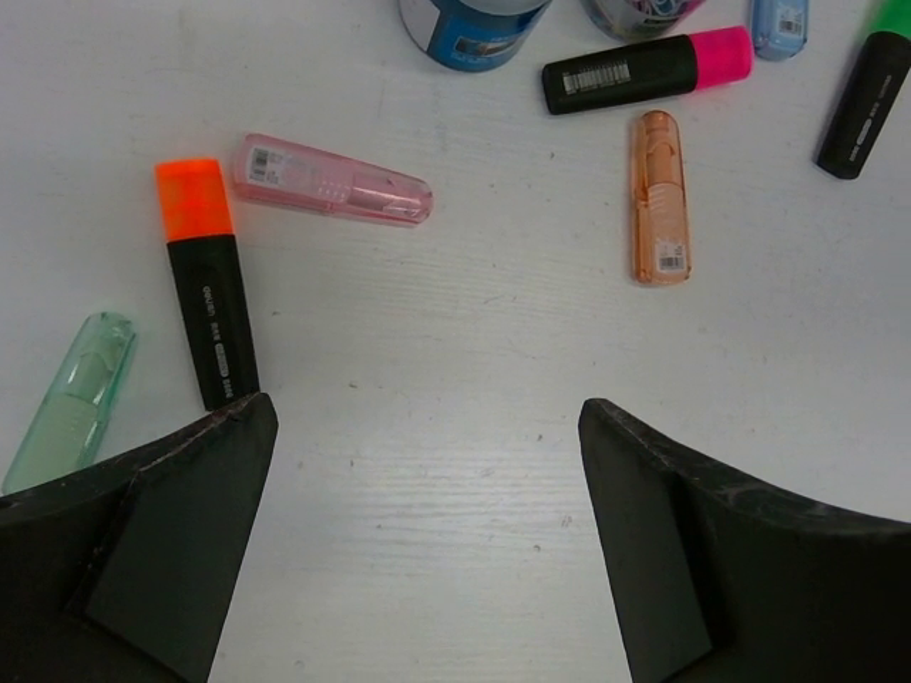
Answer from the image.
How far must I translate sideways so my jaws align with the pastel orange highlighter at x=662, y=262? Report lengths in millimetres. 110mm right, more or less.
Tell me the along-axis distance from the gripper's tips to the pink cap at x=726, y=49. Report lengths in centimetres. The pink cap at x=726, y=49 is 20.1cm ahead.
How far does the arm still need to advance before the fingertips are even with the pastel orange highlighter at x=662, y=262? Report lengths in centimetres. Still 12.1cm.
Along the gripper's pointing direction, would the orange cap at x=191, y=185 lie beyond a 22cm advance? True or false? false
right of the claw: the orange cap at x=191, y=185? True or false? false
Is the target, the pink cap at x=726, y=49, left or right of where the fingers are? That's right.
